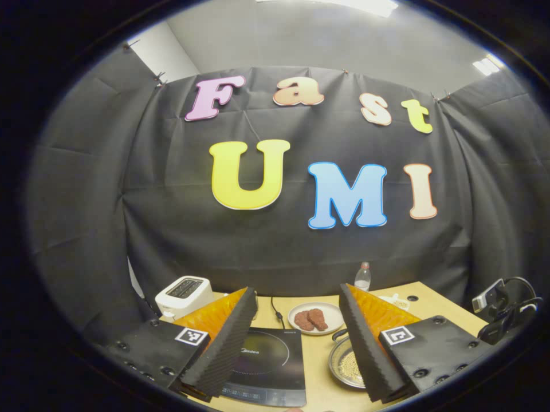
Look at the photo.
viewer distance to point (225, 307): 4.2 in
point (336, 73) distance from viewpoint: 31.5 in
distance from point (327, 126) to point (295, 268): 28.9 in
true distance point (323, 91) to point (205, 143): 26.9 in
range point (225, 307) to point (336, 73): 51.1 in
point (323, 91) camera range: 30.6 in
distance from camera to point (327, 126): 29.4 in
point (205, 143) camera distance: 29.3 in
